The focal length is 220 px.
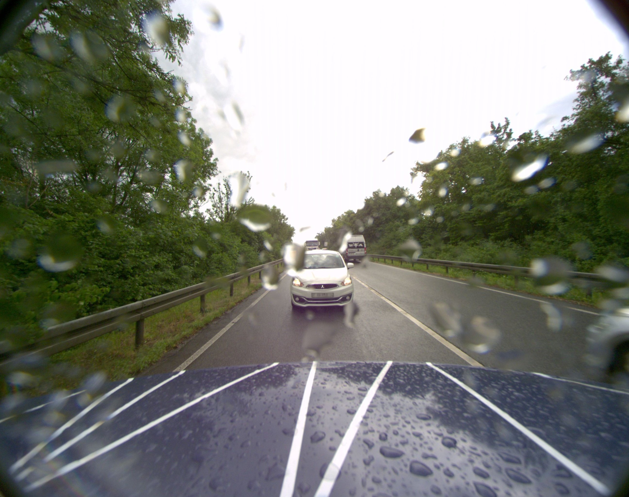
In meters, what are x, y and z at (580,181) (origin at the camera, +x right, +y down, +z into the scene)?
(11.05, -2.88, 9.23)

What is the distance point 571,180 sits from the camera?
1072 centimetres

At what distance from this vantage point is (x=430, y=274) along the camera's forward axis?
12348 mm

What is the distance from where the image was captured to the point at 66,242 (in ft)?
20.3

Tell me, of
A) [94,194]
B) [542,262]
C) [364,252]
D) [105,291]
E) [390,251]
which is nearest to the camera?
[105,291]

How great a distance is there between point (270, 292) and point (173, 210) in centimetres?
508

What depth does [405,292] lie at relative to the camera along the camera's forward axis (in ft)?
26.2

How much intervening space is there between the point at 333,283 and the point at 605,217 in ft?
31.7

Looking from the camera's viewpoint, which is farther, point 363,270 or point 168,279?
point 363,270

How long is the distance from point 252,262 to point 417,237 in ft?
48.4

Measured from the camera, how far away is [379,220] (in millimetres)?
35186

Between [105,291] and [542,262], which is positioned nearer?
[105,291]

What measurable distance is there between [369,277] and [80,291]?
1087 centimetres

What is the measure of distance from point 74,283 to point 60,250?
3.81 feet

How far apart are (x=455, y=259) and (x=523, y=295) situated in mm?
8164

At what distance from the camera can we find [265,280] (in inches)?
452

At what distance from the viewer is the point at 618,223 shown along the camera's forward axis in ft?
26.0

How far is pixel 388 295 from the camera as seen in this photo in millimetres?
7510

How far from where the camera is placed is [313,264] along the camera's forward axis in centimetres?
833

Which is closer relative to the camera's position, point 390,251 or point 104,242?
point 104,242

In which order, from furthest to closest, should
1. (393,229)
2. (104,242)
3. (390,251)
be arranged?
(393,229) > (390,251) > (104,242)

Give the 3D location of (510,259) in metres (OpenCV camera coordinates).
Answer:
(8.98, 0.38, 10.17)

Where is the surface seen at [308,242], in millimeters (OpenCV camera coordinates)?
(-1303, -1673, 41504)
